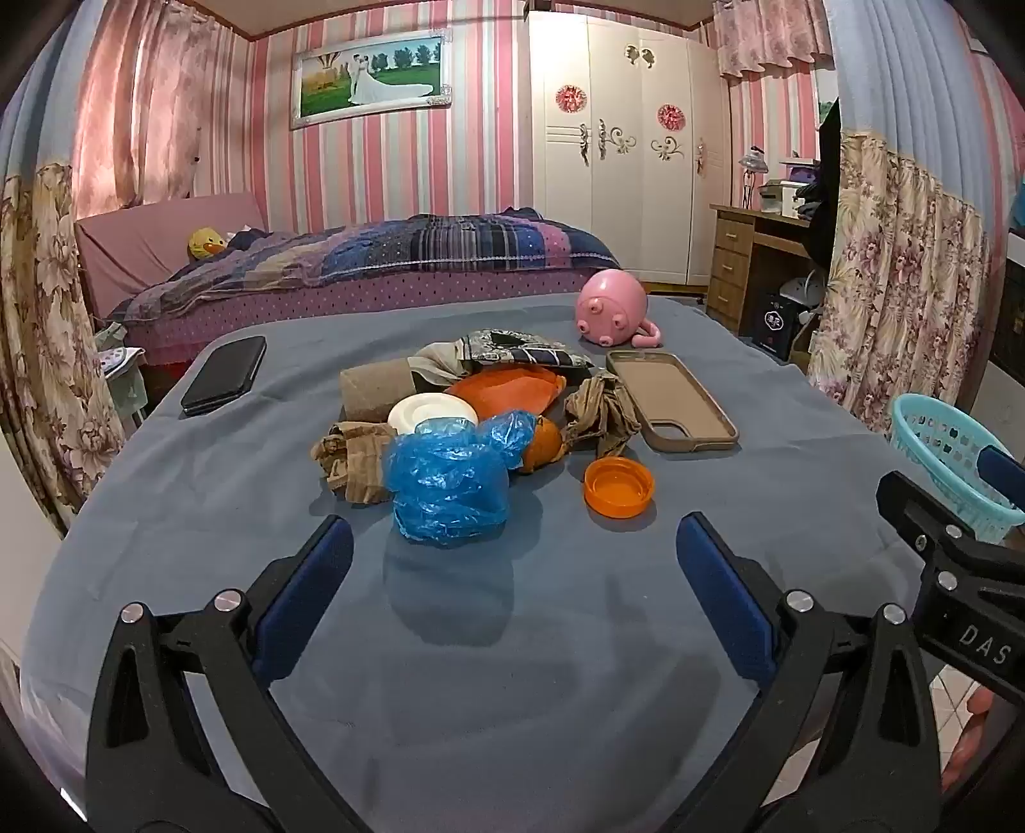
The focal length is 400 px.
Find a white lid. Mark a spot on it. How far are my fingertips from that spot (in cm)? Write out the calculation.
Where the fingertips would meet: at (511, 511), depth ≈ 13.1 cm
White lid: at (410, 412), depth ≈ 25.6 cm
Forward = object depth - fingertip depth = 25.6 - 13.1 = 12.5 cm
Right of the fingertips ≈ -6.6 cm
Down from the fingertips ≈ -3.2 cm
Straight-line distance = √(forward² + right² + down²) = √(12.5² + (-6.6)² + (-3.2)²) = 14.5 cm
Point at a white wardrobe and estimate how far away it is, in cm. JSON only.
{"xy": [628, 172], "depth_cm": 231.3}
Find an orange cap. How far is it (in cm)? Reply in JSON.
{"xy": [617, 484], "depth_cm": 22.1}
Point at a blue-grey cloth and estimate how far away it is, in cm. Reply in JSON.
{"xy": [542, 678], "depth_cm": 12.7}
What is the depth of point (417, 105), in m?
2.37
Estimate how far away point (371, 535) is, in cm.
19.2
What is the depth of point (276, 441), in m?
0.26
